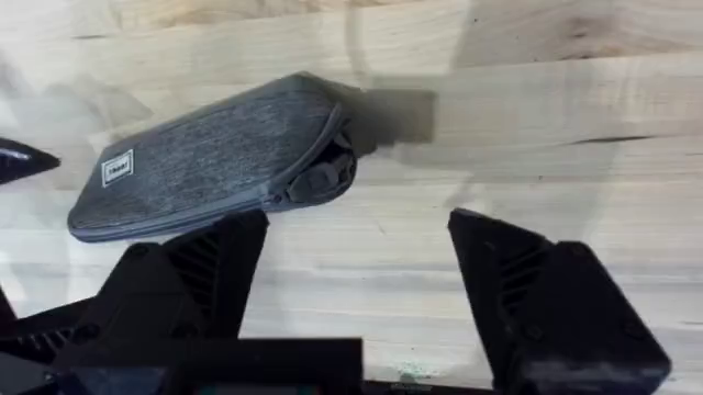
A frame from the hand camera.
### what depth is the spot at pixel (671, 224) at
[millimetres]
306 millimetres

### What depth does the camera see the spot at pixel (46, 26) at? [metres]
0.322 metres

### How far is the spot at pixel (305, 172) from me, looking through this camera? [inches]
9.9 inches

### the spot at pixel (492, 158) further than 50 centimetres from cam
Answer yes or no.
No

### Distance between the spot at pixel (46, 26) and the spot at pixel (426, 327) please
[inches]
16.7 inches

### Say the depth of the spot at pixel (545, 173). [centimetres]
30.5 centimetres

